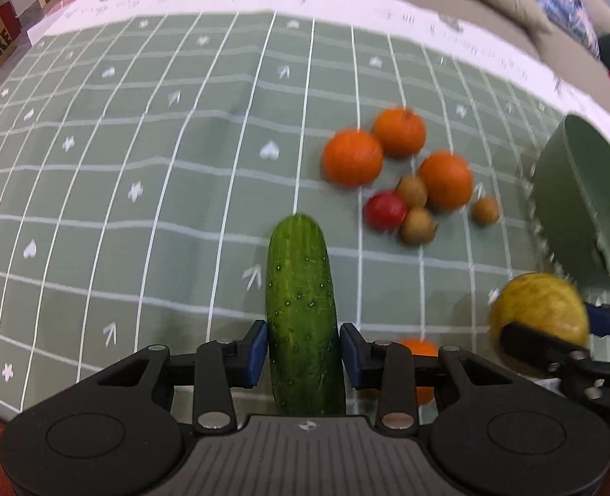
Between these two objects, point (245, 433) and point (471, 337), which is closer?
point (245, 433)

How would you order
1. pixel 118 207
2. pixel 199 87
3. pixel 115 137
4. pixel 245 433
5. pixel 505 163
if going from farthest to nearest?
1. pixel 505 163
2. pixel 199 87
3. pixel 115 137
4. pixel 118 207
5. pixel 245 433

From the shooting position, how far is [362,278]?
0.21 meters

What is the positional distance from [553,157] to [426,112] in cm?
13.4

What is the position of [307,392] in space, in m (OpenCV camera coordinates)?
(0.001, 0.064, 0.128)

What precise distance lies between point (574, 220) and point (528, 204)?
0.08m

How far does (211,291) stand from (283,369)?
8.1 centimetres

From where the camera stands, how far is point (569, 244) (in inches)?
7.74

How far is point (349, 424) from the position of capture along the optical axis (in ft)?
0.20

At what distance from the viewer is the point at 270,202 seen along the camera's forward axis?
8.60 inches

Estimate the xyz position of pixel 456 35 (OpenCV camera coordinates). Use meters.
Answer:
(0.235, -0.333, 0.362)

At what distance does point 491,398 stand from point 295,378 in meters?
0.09

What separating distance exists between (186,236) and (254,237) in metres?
0.05

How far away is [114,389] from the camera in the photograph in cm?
6.3

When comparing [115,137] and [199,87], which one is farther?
[199,87]

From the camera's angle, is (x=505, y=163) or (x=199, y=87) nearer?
(x=199, y=87)

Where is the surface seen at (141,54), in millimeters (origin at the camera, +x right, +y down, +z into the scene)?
(-178, -212, 258)

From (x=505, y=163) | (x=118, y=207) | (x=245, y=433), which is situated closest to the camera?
(x=245, y=433)

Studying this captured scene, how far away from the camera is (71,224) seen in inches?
7.51

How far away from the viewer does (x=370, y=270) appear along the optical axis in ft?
0.70

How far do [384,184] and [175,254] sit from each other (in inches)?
6.44

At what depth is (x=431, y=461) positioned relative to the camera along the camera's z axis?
0.05 m

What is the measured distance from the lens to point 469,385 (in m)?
0.07
